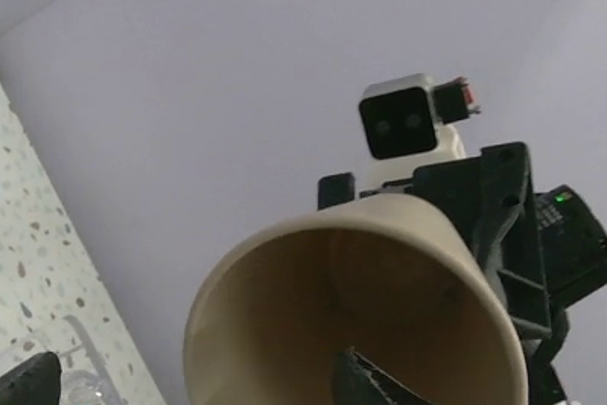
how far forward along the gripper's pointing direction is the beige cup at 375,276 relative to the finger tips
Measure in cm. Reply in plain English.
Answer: Counting only the direction the gripper points, the beige cup at 375,276 is ahead of the jaw tips by 5.7 cm.
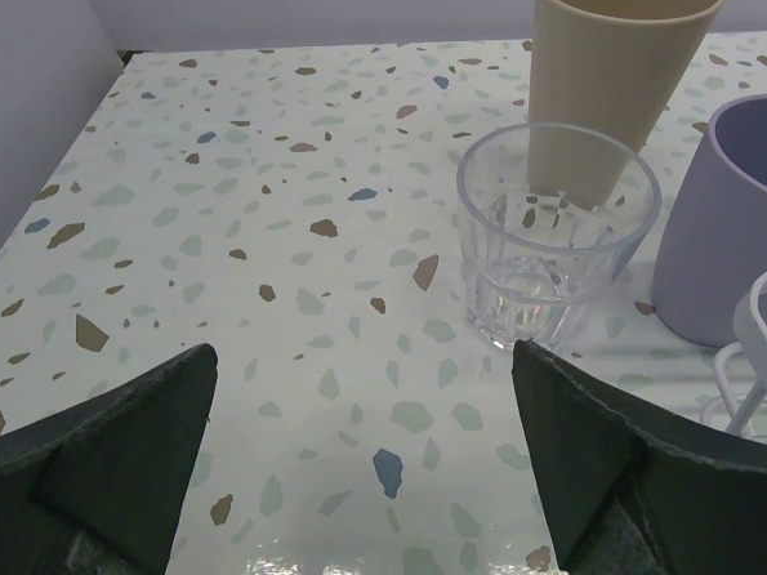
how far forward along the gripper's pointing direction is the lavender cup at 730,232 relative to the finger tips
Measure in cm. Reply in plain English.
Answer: Counting only the direction the gripper points, the lavender cup at 730,232 is ahead of the jaw tips by 6.2 cm.
